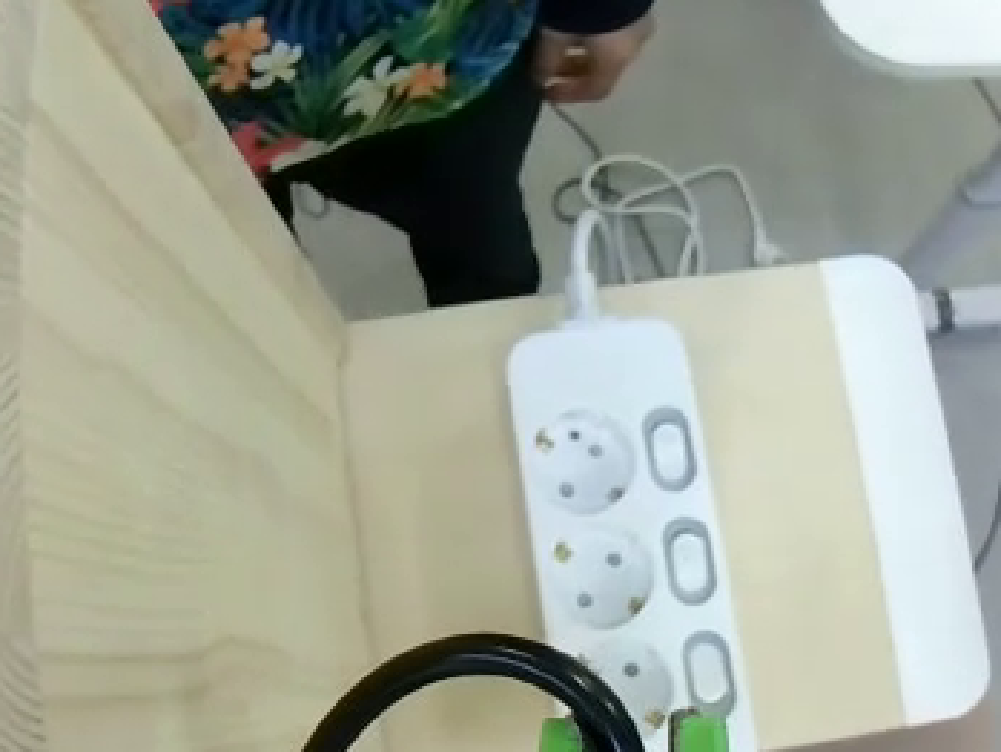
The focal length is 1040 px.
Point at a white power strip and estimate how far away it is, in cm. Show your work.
Position in the image: (632, 578)
Endpoints: (537, 570), (721, 538)
Size in pixels = √((721 − 537)² + (570 − 538)²) = 187 px
Physical size ≈ 6.8 cm
Distance from the camera = focal length × physical size / size in pixels = 1040 × 6.8 / 187 = 37.8 cm
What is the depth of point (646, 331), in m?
0.388
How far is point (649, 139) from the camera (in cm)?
145.1
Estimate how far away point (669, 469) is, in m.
0.380
